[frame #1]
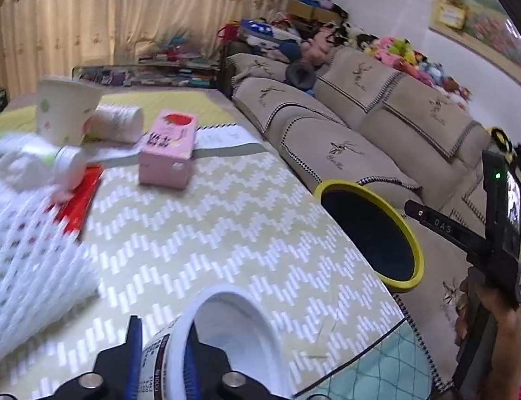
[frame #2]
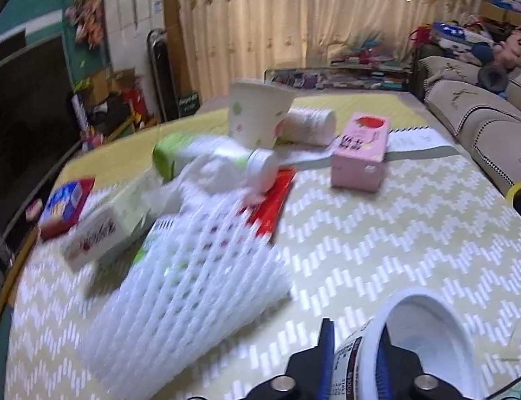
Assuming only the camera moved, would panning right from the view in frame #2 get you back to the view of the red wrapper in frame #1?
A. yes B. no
A. yes
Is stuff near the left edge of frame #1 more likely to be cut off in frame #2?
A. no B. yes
A. no
